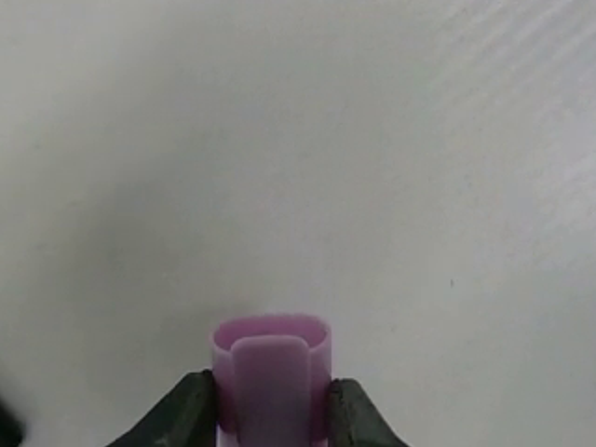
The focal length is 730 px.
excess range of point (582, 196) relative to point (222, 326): 3.9 cm
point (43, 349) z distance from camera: 19.4 cm
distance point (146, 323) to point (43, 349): 3.0 cm
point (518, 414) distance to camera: 19.3 cm
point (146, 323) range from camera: 19.1 cm
